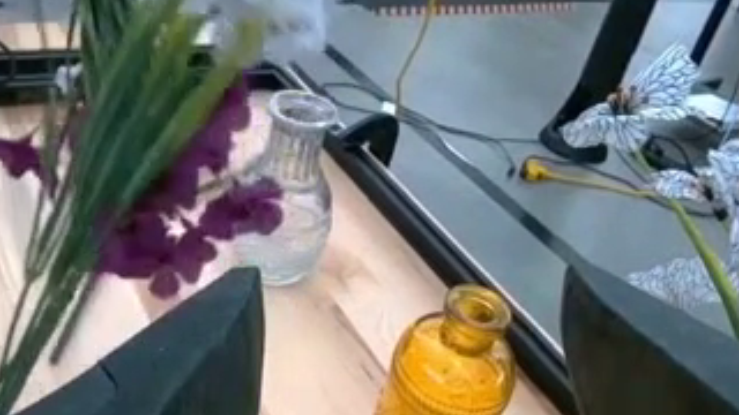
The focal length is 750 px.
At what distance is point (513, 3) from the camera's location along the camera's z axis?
4200 mm

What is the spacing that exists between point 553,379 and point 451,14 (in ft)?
11.473

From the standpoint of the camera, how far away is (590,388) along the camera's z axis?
3.83 inches

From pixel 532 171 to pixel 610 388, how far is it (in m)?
2.611

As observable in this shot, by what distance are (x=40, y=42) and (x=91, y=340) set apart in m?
0.409

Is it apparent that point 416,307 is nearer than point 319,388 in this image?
No

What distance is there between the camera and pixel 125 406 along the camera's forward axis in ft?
0.211

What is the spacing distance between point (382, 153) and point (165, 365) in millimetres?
680

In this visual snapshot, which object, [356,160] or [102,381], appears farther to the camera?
[356,160]

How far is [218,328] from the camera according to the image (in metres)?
0.082

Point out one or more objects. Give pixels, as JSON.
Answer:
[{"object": "clear vase", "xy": [289, 190]}]

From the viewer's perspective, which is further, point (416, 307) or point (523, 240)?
point (523, 240)

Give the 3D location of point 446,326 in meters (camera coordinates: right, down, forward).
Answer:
(0.040, 0.061, 0.392)

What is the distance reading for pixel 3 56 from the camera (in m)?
0.688

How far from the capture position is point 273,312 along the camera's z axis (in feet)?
1.726

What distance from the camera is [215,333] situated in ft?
0.264

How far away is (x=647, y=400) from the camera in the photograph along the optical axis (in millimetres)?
83

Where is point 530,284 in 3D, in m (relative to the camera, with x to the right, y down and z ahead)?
(0.456, 0.219, 2.161)
